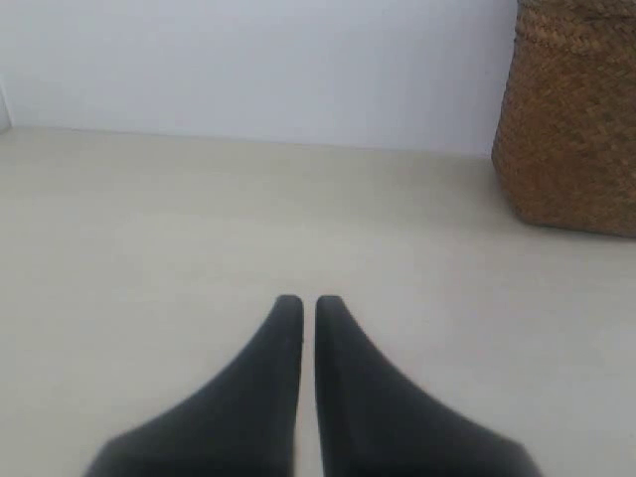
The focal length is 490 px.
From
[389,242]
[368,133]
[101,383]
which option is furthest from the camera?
[368,133]

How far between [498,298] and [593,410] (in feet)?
0.374

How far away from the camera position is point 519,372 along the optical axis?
35.2 cm

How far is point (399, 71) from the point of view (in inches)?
25.03

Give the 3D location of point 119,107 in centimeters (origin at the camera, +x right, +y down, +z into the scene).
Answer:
(-27.6, -15.3, 69.3)

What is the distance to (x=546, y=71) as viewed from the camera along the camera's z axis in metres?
0.453

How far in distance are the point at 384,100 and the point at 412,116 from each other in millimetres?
46

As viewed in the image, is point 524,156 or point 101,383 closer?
point 101,383

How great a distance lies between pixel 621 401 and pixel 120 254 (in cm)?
41.6

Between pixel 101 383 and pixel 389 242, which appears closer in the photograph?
pixel 101 383

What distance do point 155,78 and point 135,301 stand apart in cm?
37.7

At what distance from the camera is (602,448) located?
0.991 ft

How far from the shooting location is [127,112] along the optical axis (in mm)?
696

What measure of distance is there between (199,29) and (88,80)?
17.7cm

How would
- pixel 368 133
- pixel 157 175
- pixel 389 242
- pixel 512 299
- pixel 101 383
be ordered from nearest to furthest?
pixel 101 383
pixel 512 299
pixel 389 242
pixel 157 175
pixel 368 133

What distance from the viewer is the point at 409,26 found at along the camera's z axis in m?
0.607

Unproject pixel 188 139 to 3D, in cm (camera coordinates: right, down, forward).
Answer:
(-18.1, -10.9, 69.4)

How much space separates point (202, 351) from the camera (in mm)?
357

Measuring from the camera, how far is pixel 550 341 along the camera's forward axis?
37.9cm

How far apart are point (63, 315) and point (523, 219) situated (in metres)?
0.447

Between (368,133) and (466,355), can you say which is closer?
(466,355)

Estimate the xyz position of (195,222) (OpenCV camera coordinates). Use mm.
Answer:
(-125, 6, 507)

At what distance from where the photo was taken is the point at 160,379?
1.100ft
